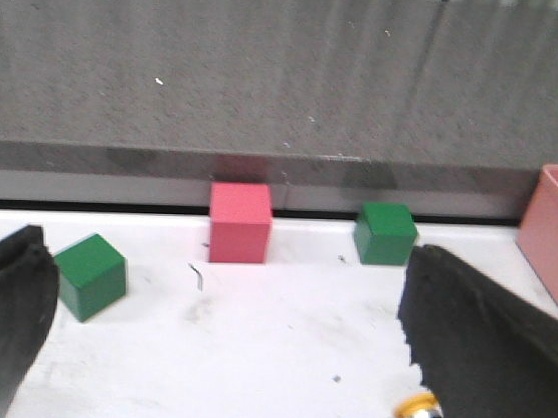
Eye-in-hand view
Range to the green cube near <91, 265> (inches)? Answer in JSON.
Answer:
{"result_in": 16.8}
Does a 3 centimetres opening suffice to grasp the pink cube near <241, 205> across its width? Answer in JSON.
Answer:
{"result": false}
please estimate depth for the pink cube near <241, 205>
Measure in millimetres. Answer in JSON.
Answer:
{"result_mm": 491}
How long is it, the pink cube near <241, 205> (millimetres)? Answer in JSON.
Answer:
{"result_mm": 80}
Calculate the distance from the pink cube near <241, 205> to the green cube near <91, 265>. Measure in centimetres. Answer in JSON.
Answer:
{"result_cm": 15.1}
